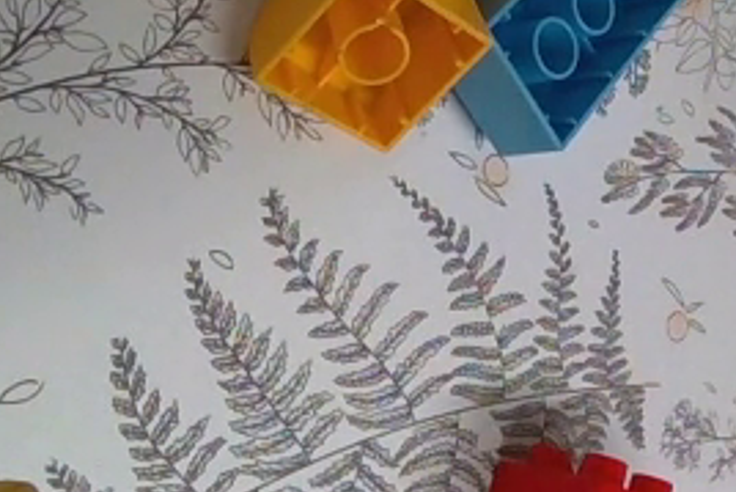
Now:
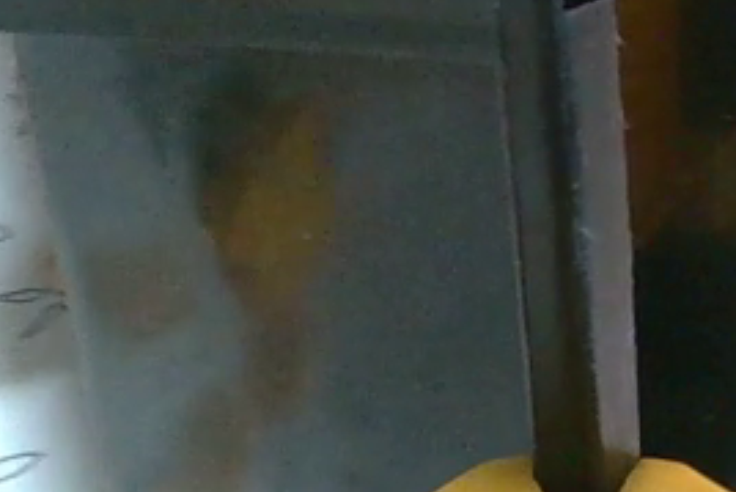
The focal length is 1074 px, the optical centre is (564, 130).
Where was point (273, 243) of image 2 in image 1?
out of view
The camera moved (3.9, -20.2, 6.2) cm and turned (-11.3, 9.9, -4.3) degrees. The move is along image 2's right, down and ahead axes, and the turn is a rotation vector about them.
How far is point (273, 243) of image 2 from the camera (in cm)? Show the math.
Match in image 1: out of view, so can't triangulate
Estimated depth ≈ 11.2 cm
